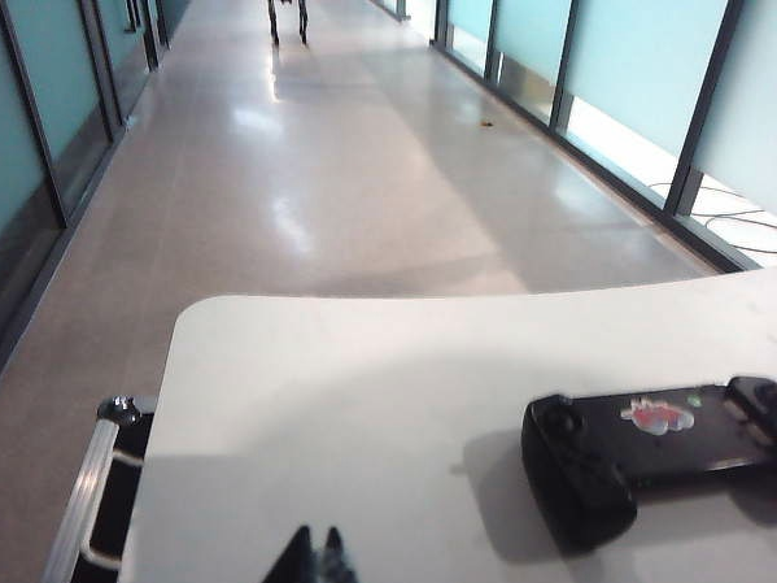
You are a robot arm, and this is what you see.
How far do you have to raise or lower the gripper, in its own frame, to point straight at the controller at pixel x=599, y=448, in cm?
down 19.3 centimeters
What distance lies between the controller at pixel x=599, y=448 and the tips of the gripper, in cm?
34.7 centimeters
